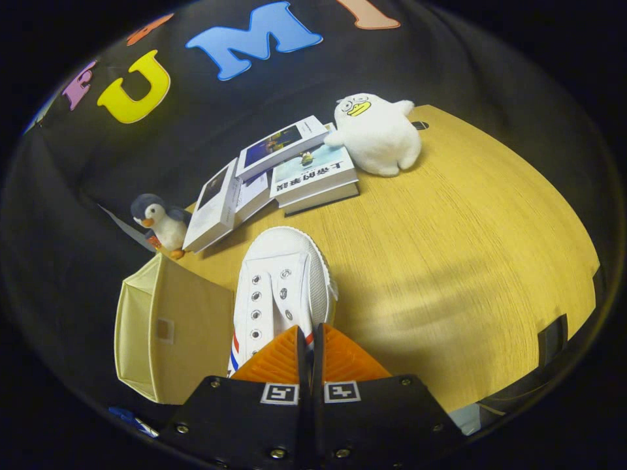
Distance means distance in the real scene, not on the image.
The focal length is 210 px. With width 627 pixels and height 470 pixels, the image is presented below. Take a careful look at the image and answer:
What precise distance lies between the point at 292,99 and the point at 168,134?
0.474 m

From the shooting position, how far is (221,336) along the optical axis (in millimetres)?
301

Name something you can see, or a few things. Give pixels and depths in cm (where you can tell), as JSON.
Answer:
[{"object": "white duck plush", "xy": [376, 134], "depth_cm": 32.7}, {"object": "beige fabric storage box", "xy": [174, 329], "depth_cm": 22.1}, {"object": "small penguin plush", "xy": [164, 222], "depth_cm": 49.8}, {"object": "wooden table", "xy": [461, 261], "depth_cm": 25.4}, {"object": "white sneaker", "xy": [281, 287]}]

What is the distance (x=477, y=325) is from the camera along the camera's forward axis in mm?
194

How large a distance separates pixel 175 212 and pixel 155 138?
414mm

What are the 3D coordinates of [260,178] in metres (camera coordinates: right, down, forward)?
(-0.120, -0.149, 0.467)

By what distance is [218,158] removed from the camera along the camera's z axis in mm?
718

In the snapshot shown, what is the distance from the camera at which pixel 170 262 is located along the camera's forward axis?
0.277m

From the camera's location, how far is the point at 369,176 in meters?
0.415

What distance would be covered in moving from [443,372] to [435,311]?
102 mm

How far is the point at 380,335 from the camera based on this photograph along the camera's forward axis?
0.828 feet

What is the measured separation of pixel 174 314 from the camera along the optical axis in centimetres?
23.7

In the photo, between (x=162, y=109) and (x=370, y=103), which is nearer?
(x=370, y=103)

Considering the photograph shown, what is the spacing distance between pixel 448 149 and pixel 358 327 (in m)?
0.448

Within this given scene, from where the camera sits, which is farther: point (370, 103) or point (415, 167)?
point (415, 167)

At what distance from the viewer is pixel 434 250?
282 millimetres

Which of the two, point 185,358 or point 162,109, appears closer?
point 185,358

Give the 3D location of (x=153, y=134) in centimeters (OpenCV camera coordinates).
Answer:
(-60.3, -44.7, 55.2)
